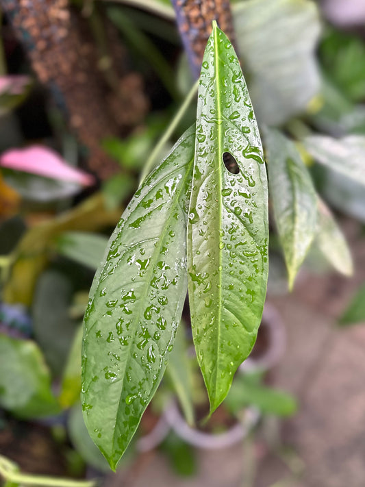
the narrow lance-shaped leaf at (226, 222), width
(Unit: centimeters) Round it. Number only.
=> 3
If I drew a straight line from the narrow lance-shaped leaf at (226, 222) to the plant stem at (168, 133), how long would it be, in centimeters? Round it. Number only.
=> 8
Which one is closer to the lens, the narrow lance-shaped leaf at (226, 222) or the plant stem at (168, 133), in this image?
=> narrow lance-shaped leaf
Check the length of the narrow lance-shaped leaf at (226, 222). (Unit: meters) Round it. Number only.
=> 0.15
